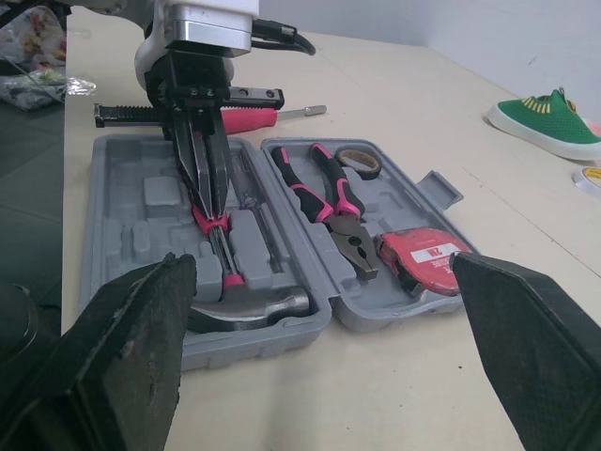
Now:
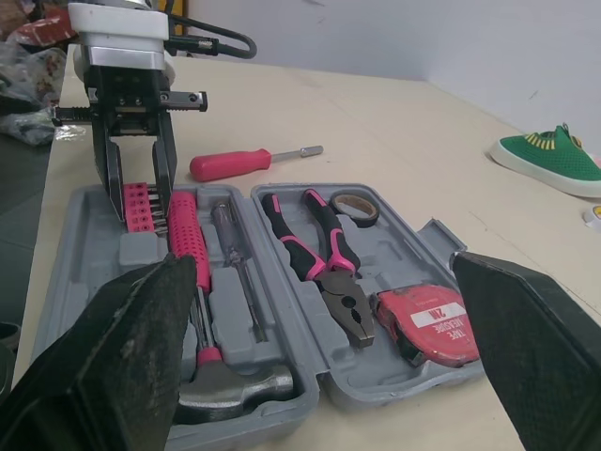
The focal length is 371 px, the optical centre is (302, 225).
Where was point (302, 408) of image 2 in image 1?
[318, 322]
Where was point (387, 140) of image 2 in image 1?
[387, 102]
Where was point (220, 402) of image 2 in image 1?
[246, 317]
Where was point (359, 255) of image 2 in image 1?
[363, 202]
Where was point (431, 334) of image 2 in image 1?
[429, 268]
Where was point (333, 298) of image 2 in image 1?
[341, 237]
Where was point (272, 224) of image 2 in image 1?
[282, 173]
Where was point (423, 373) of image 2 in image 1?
[421, 299]
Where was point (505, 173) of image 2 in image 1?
[501, 136]
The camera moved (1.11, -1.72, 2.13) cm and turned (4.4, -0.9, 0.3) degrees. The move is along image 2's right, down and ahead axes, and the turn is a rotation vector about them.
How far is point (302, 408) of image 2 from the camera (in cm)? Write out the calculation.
Match in image 1: (318, 322)
Lens distortion: small
With the camera's turn undone = (318, 322) rotated by (-4.4, 0.9, -0.3) degrees = (325, 353)
Parallax in y = 353 - 408 = -55 px
Pixels from centre = 353 - 225 = 128 px
Depth = (focal length · move down - pixels from centre · move ahead) / parallax = (371 · (-1.72) - 128 · 2.13) / (-55) = (-638.12 - 272.64) / (-55) = -910.76 / (-55) = 16.6 cm
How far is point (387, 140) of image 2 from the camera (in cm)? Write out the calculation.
Match in image 1: (387, 102)
Lens distortion: small
With the camera's turn undone = (387, 102) rotated by (-4.4, 0.9, -0.3) degrees = (391, 132)
Parallax in y = 132 - 140 = -8 px, too small to triangulate
Estimated depth ≈ 52.2 cm
